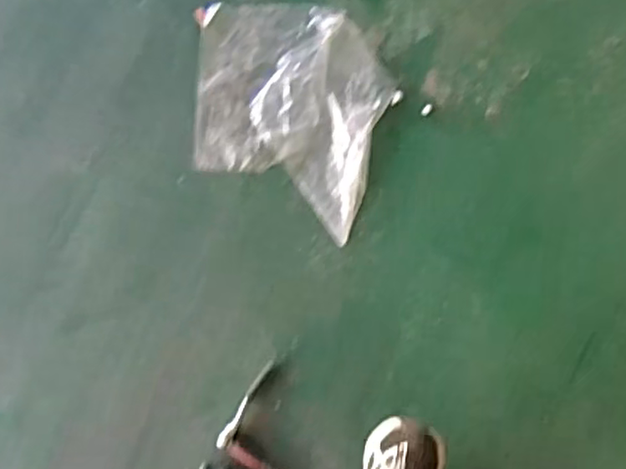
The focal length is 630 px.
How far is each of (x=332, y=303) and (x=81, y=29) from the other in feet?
2.200

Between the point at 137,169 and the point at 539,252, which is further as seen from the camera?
the point at 137,169

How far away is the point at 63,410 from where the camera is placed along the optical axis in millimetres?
1097

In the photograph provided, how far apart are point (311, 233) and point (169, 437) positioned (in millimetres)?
408

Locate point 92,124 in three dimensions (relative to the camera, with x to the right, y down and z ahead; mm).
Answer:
(-386, -193, 1169)

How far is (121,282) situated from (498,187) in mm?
666

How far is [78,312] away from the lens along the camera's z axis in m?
1.117

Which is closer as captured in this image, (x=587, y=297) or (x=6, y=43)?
(x=587, y=297)

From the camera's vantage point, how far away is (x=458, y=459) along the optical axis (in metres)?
1.003

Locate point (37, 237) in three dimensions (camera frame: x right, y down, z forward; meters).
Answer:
(-0.470, 0.007, 1.140)

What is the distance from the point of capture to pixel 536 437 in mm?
990

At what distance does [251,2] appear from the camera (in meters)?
1.160

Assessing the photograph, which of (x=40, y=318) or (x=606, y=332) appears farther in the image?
(x=40, y=318)

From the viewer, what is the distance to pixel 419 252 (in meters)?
1.056

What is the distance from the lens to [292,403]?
1029mm

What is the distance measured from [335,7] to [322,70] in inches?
4.72

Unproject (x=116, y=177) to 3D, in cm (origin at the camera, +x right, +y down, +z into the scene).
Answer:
(-34.0, -9.9, 115.3)

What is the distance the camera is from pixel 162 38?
1170 mm

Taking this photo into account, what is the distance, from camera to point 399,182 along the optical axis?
1075 millimetres

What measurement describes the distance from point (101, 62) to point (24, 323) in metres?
0.476

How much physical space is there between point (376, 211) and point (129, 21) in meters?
0.564
